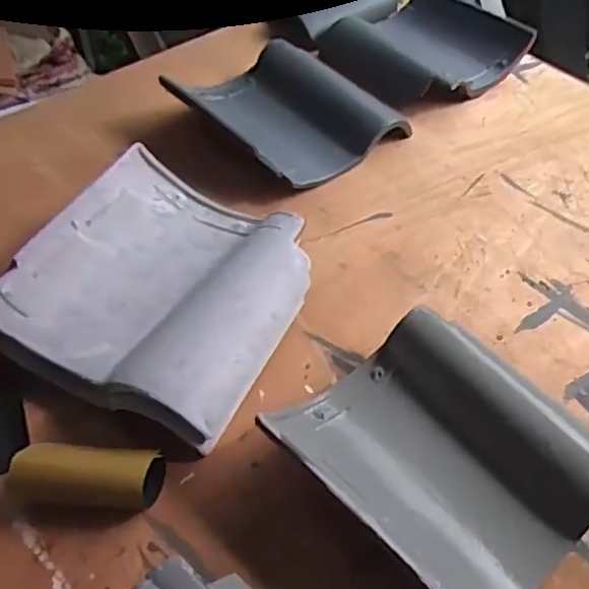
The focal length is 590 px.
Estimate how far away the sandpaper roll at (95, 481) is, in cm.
62.6
